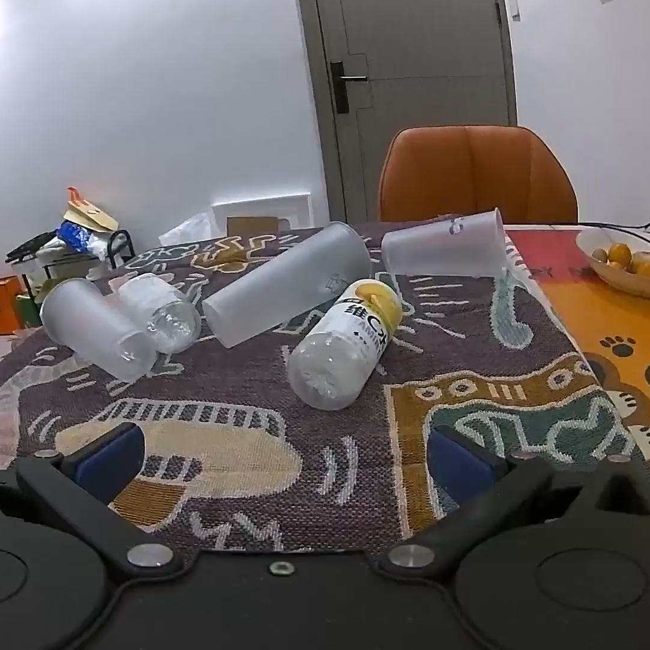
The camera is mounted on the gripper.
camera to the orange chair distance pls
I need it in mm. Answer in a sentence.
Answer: Its depth is about 901 mm.
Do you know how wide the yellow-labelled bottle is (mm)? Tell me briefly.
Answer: 58 mm
